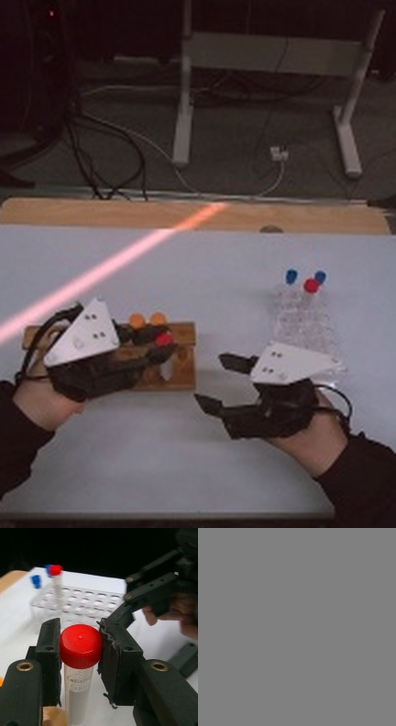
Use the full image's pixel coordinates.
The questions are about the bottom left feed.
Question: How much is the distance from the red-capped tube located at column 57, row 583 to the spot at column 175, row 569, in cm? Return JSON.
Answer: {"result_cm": 19.2}

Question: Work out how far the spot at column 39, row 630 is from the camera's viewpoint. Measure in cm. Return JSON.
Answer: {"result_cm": 39.0}

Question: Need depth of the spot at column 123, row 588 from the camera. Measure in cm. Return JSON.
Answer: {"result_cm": 52.6}

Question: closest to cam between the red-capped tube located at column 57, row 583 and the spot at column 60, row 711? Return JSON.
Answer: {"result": "spot at column 60, row 711"}

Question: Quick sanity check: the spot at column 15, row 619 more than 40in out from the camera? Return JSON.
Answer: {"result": false}

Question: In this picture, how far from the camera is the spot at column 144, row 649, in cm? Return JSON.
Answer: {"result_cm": 36.5}

